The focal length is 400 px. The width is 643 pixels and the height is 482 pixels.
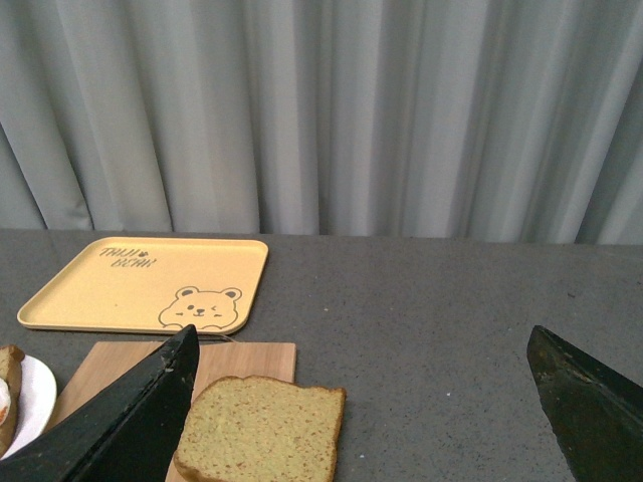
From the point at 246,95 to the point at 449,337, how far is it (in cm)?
46.7

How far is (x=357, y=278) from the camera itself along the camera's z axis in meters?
0.612

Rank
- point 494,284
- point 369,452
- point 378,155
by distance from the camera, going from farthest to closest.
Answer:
1. point 378,155
2. point 494,284
3. point 369,452

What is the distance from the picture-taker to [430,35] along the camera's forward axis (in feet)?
1.938

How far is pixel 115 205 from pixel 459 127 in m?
0.596

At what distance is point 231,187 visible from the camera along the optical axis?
68.4cm

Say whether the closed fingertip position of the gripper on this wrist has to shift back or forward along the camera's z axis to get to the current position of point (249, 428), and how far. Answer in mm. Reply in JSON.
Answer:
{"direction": "forward", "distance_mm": 270}

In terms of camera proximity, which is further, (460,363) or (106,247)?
(106,247)

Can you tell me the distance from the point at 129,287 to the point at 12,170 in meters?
0.324

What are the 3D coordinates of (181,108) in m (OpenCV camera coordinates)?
(-0.220, -0.214, 0.622)

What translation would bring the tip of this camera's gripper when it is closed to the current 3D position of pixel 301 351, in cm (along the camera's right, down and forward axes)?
(-3.2, 10.4, 37.8)

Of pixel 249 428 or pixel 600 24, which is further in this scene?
pixel 600 24

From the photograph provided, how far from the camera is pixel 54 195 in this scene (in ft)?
2.261

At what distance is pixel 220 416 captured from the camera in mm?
382

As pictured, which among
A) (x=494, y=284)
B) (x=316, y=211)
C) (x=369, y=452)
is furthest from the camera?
(x=316, y=211)

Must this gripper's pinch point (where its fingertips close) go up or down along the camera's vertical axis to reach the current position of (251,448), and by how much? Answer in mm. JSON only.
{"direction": "down", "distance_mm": 157}

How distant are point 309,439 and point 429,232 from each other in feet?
1.566

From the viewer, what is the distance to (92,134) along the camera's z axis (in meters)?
0.640

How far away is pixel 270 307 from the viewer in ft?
1.806

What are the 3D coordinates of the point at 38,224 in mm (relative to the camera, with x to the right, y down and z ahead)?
(-529, -40, 740)

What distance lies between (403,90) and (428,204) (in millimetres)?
197

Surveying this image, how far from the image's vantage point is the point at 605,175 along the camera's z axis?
0.665 meters

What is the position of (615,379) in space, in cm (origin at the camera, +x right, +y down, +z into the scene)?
(5.8, 2.6, 7.8)

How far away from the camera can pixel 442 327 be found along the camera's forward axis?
51.5 cm

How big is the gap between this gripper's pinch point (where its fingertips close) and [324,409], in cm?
30.4

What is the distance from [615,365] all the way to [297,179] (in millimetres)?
509

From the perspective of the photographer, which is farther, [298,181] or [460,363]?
[298,181]
